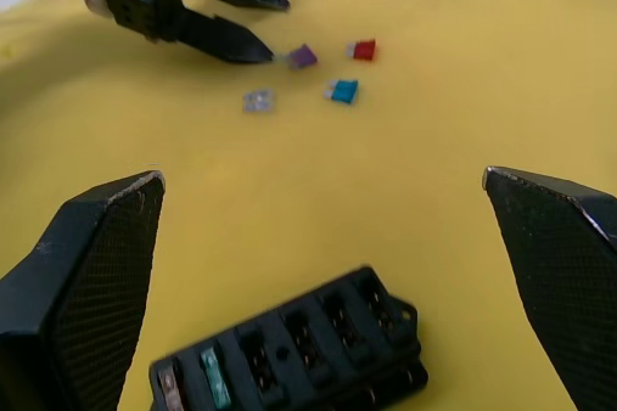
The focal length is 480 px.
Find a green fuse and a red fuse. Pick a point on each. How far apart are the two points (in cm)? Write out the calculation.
Green fuse: at (218, 388), depth: about 14.9 cm
Red fuse: at (362, 49), depth: about 29.5 cm
Gap across the image: about 15.2 cm
Depth gap = 29.5 - 14.9 = 14.6 cm
Straight-line distance = sqrt(gap across the image^2 + depth gap^2) = sqrt(15.2^2 + 14.6^2) = 21.1 cm
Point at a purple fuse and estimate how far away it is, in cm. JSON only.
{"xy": [302, 57], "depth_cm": 30.0}
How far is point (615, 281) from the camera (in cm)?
6.4
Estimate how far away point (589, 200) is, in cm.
7.5
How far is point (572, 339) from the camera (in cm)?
7.4
